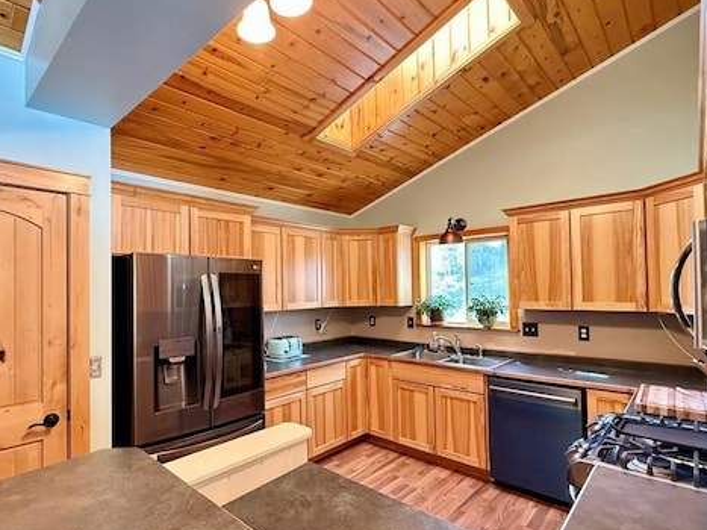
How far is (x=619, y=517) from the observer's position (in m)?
1.11

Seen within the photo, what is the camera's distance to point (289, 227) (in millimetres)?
3633

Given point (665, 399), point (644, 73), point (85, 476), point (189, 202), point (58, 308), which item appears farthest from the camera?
point (644, 73)

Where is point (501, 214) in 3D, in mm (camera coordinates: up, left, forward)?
(440, -1284, 3772)

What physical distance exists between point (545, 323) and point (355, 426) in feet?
6.25

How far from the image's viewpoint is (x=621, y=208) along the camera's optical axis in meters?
2.95

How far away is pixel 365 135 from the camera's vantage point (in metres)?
3.37

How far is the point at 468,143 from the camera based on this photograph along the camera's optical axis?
3.95 meters

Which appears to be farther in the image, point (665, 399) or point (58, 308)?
point (665, 399)

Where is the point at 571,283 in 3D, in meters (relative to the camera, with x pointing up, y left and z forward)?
(-0.15, -1.56, 3.13)

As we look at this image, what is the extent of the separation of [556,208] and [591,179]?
0.48 metres

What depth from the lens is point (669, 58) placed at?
3.16 meters

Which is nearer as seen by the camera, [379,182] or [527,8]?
[527,8]

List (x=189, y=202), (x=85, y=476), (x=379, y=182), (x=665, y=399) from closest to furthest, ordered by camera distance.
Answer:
1. (x=85, y=476)
2. (x=665, y=399)
3. (x=189, y=202)
4. (x=379, y=182)

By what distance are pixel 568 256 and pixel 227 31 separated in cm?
274

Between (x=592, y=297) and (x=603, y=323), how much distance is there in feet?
1.42

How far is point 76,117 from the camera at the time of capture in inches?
71.7

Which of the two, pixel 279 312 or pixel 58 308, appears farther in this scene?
pixel 279 312

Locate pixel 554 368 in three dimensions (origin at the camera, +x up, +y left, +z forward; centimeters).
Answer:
(-82, -153, 328)

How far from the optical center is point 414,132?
346 centimetres

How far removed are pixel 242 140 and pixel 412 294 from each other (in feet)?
7.66

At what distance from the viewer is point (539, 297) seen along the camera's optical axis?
3258mm

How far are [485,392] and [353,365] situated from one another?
3.86ft
